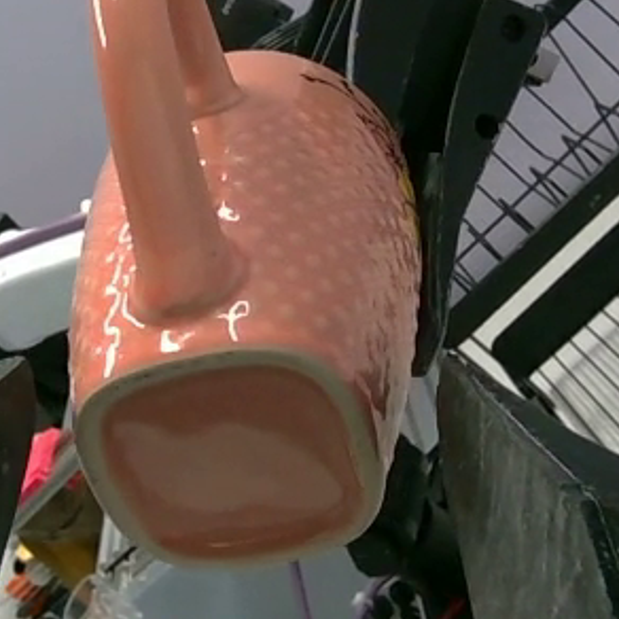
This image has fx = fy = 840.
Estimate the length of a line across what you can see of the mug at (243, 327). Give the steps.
True size: about 10.8 cm
Opposite edges: (229, 563), (260, 51)
Size in pixels = sqrt((260 - 229)^2 + (563 - 51)^2) = 513 px
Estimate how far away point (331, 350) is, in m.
0.13
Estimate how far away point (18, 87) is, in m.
0.75
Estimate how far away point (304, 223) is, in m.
0.15
